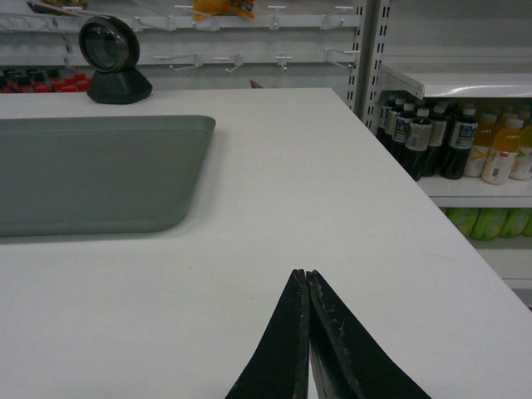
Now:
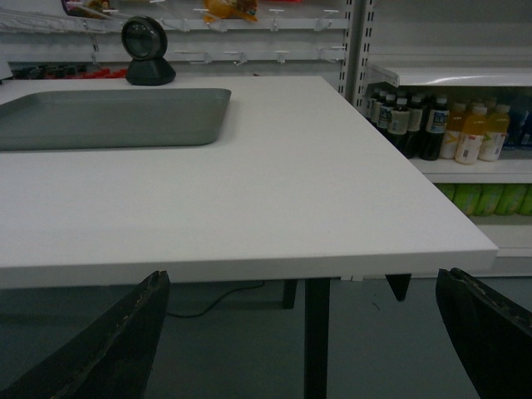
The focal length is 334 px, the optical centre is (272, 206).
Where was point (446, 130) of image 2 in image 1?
[473, 145]
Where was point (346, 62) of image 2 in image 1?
[356, 65]
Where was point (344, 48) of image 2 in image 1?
[355, 49]
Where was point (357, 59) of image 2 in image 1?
[370, 61]
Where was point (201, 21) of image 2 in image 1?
[189, 18]
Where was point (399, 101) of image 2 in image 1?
[420, 113]
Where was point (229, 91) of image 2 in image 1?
[212, 120]
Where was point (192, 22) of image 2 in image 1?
[179, 19]
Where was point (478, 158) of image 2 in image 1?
[509, 177]
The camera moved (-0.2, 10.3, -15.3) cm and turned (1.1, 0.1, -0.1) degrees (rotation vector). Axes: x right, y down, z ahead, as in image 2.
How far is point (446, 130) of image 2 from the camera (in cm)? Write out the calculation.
In image 1: (473, 145)
Lens distortion: small
Corrected for the turn = (473, 145) rotated by (-1.1, -0.1, 0.1) degrees = (472, 152)
Shift in x = 472 - 446 = 26 px
Pixels from centre = 472 - 272 = 200 px
Depth = (focal length * move right - pixels from centre * move ahead) / shift = (334 * (-0.2) - 200 * (-15.3)) / 26 = (-66.8 - (-3060)) / 26 = 2993.2 / 26 = 115.1 cm
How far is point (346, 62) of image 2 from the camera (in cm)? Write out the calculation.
In image 1: (356, 65)
Lens distortion: small
Corrected for the turn = (356, 65) rotated by (-1.1, -0.1, 0.1) degrees = (355, 73)
Shift in y = 73 - 62 = 11 px
Pixels from centre = 73 - 206 = -133 px
Depth = (focal length * move down - pixels from centre * move ahead) / shift = (334 * 10.3 - (-133) * (-15.3)) / 11 = (3440.2 - 2034.9) / 11 = 1405.3 / 11 = 127.8 cm
